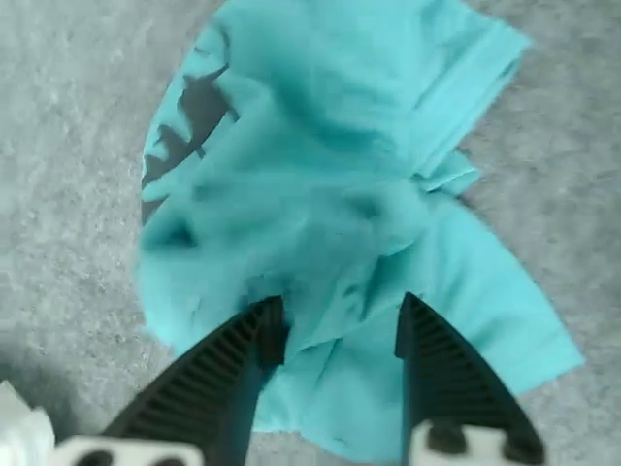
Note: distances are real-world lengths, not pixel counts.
Point (x=546, y=187) is how far from point (x=72, y=83)? -> about 22.9 cm
Depth reading at point (x=510, y=108)? -> about 19.2 cm
Measure how much further back point (x=251, y=103) is relative to point (x=183, y=442). -> about 8.9 cm
From this vantage point, how far off is point (x=381, y=337)? -> about 19.0 cm
Point (x=510, y=108) to point (x=251, y=103), how far? -> about 11.3 cm
Now find how far point (x=541, y=74) is from point (x=183, y=442). -> about 19.6 cm
How far into the scene is point (x=541, y=74), counting from the camera? -> about 18.9 cm
